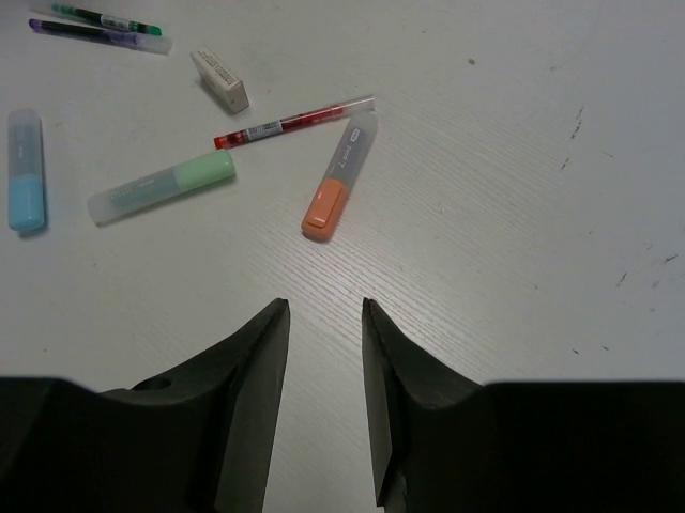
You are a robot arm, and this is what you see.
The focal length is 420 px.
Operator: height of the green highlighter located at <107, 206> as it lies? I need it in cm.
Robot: about 1.7 cm
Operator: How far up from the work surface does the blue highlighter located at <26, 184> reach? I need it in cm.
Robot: about 1.7 cm
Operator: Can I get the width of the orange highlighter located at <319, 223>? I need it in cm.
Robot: about 2.4 cm
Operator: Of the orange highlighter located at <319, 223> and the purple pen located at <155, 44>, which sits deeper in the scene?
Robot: the purple pen
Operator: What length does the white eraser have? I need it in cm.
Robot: about 6.2 cm
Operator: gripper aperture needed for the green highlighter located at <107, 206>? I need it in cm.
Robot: about 2.2 cm
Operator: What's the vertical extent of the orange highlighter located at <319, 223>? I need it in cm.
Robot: about 1.7 cm
